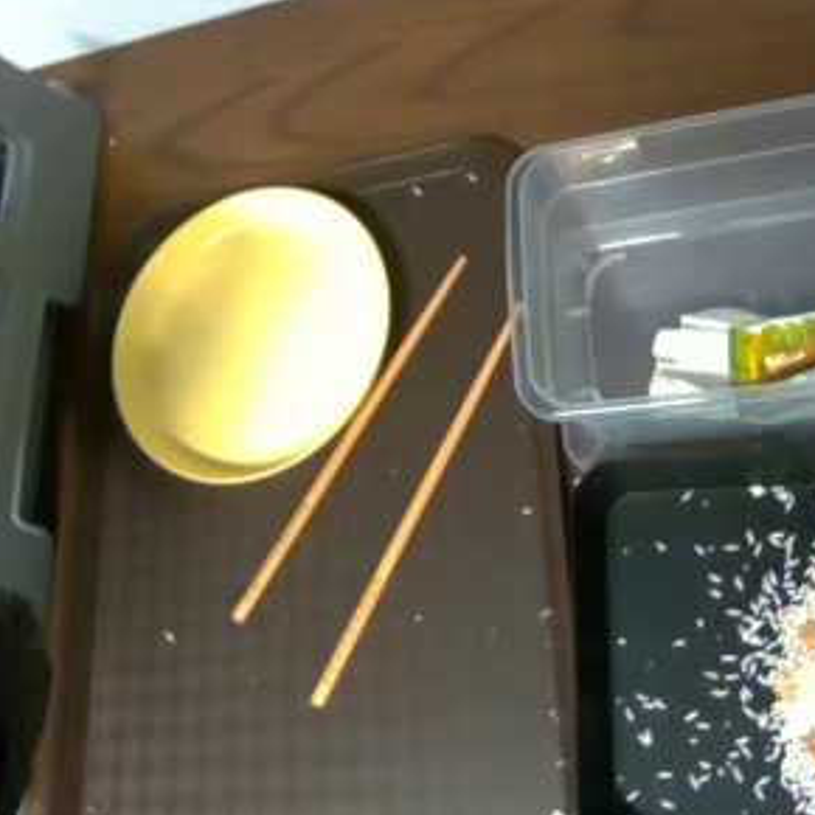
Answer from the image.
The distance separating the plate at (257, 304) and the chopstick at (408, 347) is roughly 4.3 in.
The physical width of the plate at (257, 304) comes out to 7.4 in.
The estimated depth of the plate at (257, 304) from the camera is 22.4 in.
